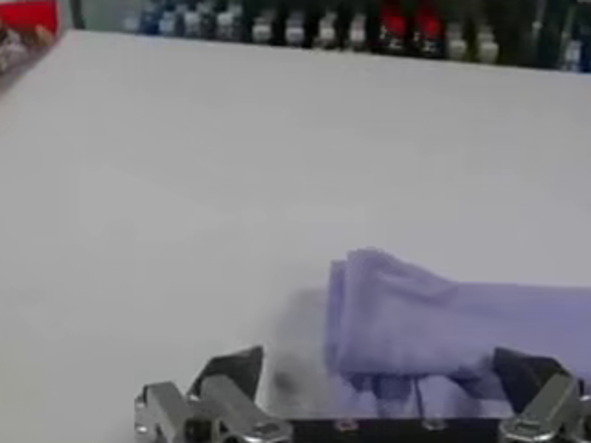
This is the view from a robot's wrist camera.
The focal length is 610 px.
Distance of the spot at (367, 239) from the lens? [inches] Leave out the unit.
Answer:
12.8
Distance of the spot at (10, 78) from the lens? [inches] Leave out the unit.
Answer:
19.5
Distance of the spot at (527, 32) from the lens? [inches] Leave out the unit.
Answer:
48.0
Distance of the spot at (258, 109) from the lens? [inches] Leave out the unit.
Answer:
17.9
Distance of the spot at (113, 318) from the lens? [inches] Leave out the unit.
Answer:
10.9
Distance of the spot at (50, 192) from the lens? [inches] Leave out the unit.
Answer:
14.2
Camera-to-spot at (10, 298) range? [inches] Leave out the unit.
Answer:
11.3
